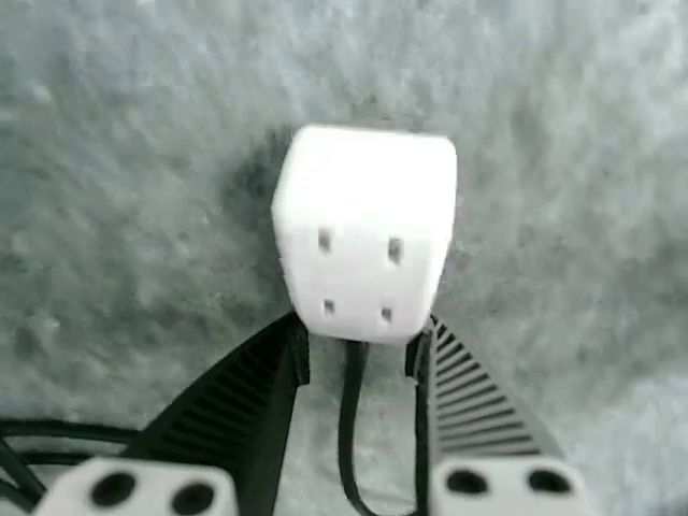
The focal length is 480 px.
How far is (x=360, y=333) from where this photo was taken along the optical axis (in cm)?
10.7

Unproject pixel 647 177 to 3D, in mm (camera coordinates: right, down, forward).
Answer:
(66, -18, 106)

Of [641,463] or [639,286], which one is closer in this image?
[639,286]

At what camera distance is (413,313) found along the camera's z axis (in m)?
0.099

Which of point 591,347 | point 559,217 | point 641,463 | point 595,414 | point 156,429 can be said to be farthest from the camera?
point 641,463

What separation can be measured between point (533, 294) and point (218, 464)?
0.085 meters

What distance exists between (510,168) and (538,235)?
0.020 m

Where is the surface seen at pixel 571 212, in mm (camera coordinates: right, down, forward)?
(51, -11, 110)

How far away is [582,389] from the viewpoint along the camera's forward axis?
15.1 centimetres

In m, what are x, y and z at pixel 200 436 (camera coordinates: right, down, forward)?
(-0.026, 0.032, 0.087)

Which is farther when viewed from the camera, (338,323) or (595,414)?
(595,414)

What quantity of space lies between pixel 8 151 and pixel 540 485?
0.119 meters

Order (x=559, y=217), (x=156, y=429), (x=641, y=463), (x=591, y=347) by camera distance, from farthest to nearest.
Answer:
(x=641, y=463), (x=591, y=347), (x=559, y=217), (x=156, y=429)

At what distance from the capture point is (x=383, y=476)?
0.178 m

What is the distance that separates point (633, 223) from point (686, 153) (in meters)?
0.018

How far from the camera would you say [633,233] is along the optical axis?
4.52 inches

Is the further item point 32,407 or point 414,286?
point 32,407

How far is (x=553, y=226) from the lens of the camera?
0.367 ft

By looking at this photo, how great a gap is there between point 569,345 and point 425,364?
55 millimetres

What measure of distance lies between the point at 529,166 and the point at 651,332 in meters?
0.071

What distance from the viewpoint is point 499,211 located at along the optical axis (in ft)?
0.356

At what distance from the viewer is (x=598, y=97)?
9.5 centimetres

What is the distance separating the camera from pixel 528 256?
0.383 feet
